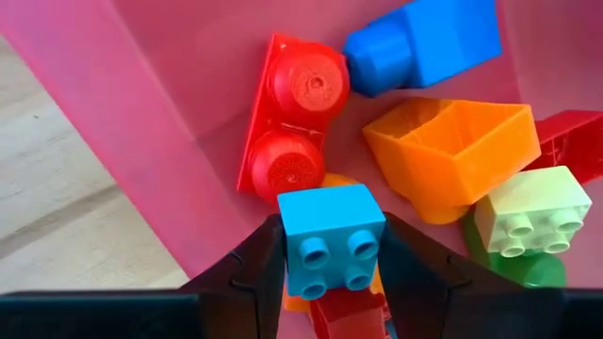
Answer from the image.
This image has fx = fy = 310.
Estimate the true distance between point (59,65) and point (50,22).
15 millimetres.

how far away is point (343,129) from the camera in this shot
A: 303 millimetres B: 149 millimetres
B: 149 millimetres

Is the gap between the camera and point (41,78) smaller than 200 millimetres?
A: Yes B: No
A: Yes

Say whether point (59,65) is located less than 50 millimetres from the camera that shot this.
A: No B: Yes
A: No

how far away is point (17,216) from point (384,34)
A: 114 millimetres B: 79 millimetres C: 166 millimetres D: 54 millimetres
C: 166 millimetres

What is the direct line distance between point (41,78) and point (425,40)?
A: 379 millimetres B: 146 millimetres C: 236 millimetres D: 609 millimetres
B: 146 millimetres

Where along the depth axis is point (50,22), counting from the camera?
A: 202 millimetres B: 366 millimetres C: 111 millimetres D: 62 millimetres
C: 111 millimetres

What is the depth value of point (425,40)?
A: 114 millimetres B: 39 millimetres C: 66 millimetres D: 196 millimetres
A: 114 millimetres

